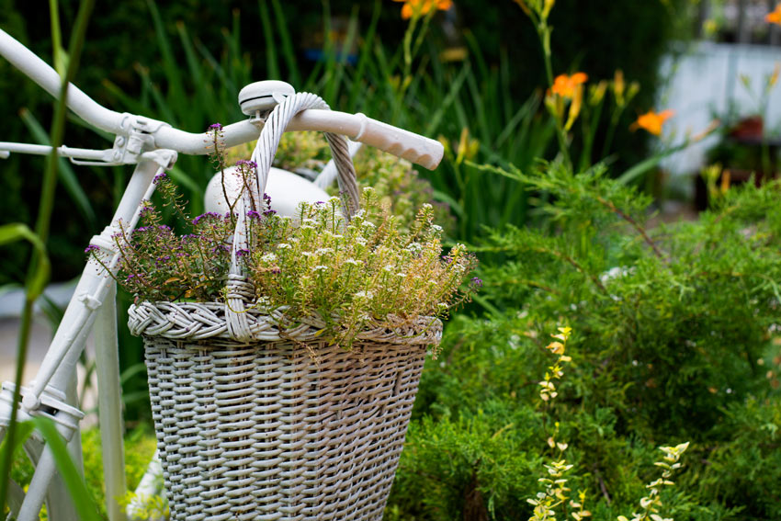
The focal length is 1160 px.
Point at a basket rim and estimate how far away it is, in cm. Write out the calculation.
Location: (265, 326)
Endpoints: (128, 318), (439, 334)
Apparent size = √((439 − 128)² + (334 − 318)²) = 311 px
Physical size ≈ 31.3 cm
Depth = focal length × physical size / apparent size = 1160 × 31.3 / 311 = 116.7 cm
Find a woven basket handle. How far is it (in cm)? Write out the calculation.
Location: (256, 201)
Endpoints: (229, 334), (319, 96)
Apparent size = √((319 − 229)² + (334 − 96)²) = 254 px
Physical size ≈ 25.6 cm
Depth = focal length × physical size / apparent size = 1160 × 25.6 / 254 = 116.9 cm
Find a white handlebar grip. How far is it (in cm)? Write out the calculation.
Location: (400, 142)
Endpoints: (360, 127), (441, 158)
Apparent size = √((441 − 360)² + (158 − 127)²) = 87 px
Physical size ≈ 9.8 cm
Depth = focal length × physical size / apparent size = 1160 × 9.8 / 87 = 130.7 cm
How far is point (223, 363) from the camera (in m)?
1.175
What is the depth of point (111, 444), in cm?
138.4
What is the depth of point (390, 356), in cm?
125.7
